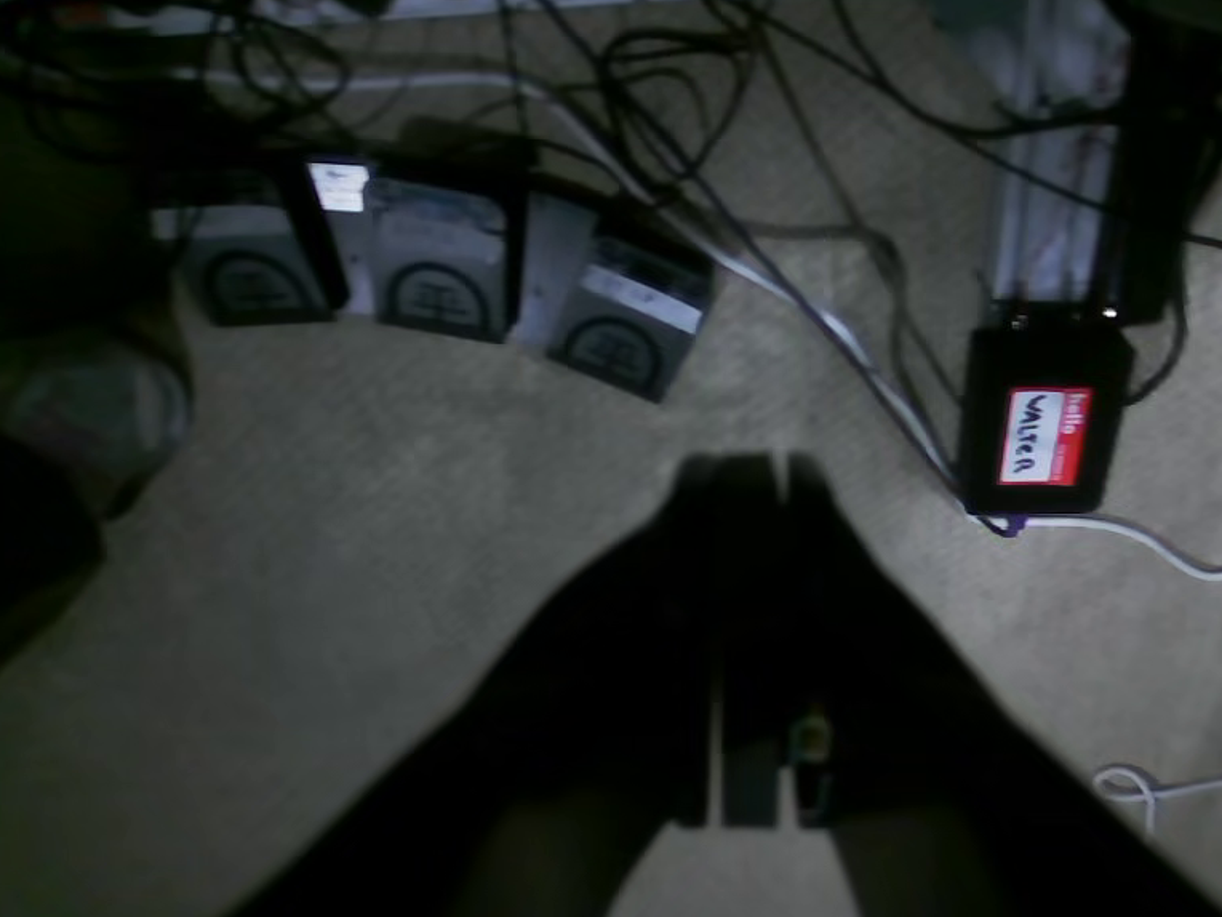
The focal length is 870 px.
[request] The red name tag @ (1043,429): how wide? Tell me briefly.
[reply] Around 5 cm across.
[request] How far away from the viewer does the red name tag @ (1043,429) sit? Tell me briefly.
[reply] It's 57 cm away.
